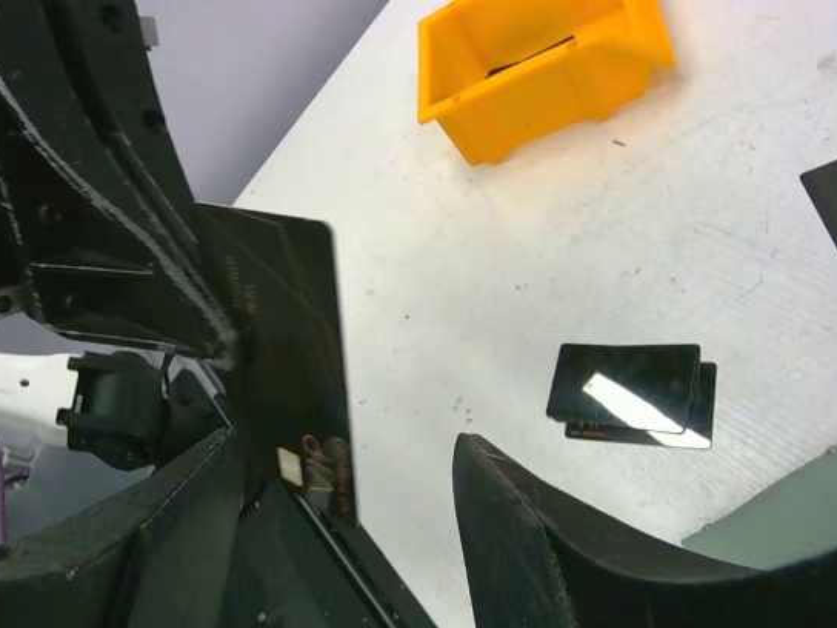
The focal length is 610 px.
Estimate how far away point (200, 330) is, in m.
0.171
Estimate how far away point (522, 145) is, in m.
0.504
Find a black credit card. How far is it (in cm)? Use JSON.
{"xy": [605, 385], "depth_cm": 39.0}
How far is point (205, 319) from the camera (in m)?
0.167
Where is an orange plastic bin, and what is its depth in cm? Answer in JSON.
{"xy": [513, 70], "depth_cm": 44.3}
